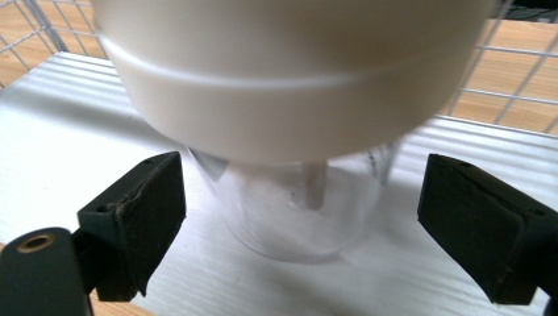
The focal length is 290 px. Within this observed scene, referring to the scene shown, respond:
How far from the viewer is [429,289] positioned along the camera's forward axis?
0.11 meters

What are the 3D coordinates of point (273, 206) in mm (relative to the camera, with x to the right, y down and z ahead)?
(-3, 24, 142)

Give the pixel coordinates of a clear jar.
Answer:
[296,220]

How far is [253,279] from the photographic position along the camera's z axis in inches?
4.80

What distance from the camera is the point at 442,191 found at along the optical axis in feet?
0.28

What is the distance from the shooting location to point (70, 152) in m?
0.18

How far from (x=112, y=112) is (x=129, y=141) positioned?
0.121ft

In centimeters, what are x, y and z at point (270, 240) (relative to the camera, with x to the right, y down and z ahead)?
(-0.4, 3.8, 13.1)

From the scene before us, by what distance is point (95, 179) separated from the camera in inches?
6.48

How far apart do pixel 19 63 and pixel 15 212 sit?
0.21 metres

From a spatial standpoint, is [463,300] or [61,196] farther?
[61,196]

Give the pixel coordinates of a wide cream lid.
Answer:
[290,84]

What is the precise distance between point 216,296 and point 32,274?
0.08 m

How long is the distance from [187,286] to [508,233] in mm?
115

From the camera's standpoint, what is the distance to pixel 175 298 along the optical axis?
0.12m

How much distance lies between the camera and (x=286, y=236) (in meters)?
0.13

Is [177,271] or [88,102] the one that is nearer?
[177,271]

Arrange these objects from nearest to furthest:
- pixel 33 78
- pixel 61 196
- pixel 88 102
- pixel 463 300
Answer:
pixel 463 300 < pixel 61 196 < pixel 88 102 < pixel 33 78

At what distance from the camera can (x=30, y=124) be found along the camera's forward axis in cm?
20.1
